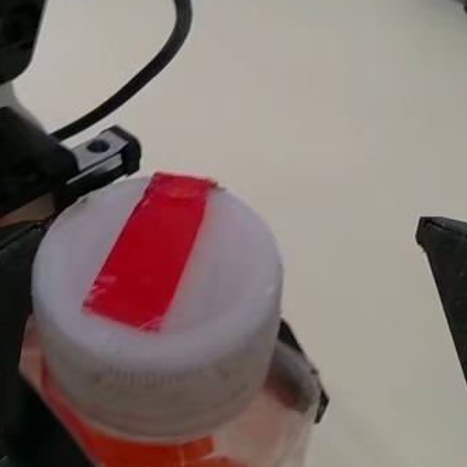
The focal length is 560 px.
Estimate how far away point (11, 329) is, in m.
0.082
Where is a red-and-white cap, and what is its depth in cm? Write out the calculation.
Location: (156, 270)
Endpoints: (143, 439), (167, 176)
Size in pixels = √((167 - 143)² + (439 - 176)²) = 264 px
Actual size ≈ 4.5 cm
Depth = focal length × actual size / size in pixels = 560 × 4.5 / 264 = 9.5 cm
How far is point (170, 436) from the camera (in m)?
0.088
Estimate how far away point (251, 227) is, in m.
0.097
